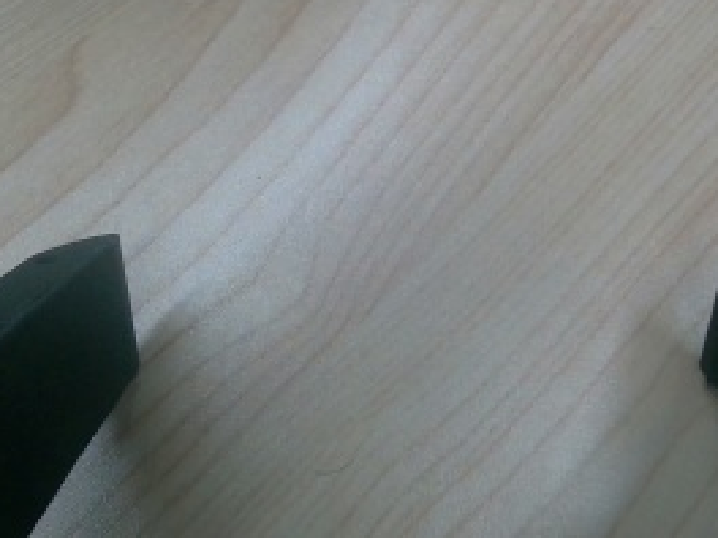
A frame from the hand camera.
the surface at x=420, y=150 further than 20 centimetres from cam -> No.
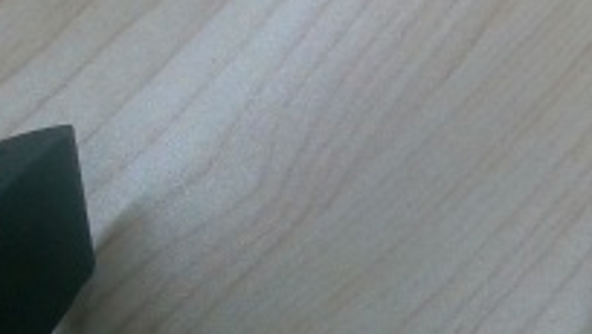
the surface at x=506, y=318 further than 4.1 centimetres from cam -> Yes.
